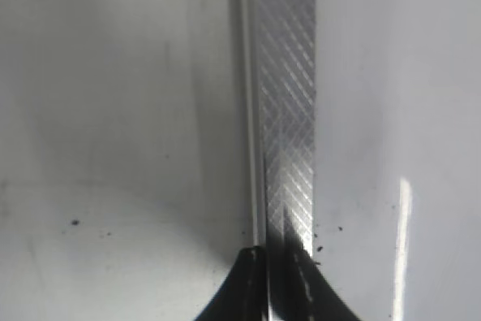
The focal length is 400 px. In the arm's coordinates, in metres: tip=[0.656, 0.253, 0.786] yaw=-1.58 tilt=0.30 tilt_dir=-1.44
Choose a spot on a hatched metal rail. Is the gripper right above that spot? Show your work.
Hatched metal rail: pixel (288, 114)
Where the gripper would land: (260, 276)
Error right in the image ≈ 0.005 m
Error up in the image ≈ 0.054 m
Image right, in the arm's axes = (cos(yaw), sin(yaw)) = (cos(-1.58), sin(-1.58)) = (-0.009, -1.000)
Image up, in the arm's axes = (-sin(yaw), cos(yaw)) = (1.000, -0.009)
Move = error right × image right + error up × image up = 0.005 × (-0.009, -1.000) + 0.054 × (1.000, -0.009) = (0.054, -0.005) m
New position = tip + move = (0.656, 0.253) + (0.054, -0.005) = (0.710, 0.248) m
Length of the move = √(0.054² + (-0.005)²) = 0.054 m
Lined up (within 0.02 m)? 0.054 ≥ 0.02, so no
